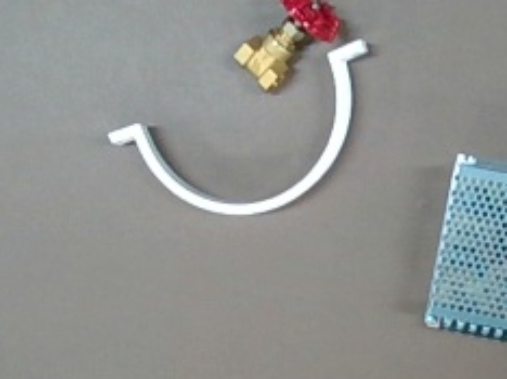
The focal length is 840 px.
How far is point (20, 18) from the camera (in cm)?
62.4
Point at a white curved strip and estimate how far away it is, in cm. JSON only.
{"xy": [135, 135], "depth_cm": 61.2}
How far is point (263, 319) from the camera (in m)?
0.653
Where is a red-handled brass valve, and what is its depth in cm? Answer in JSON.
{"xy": [265, 55], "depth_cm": 59.1}
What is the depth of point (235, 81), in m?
0.620
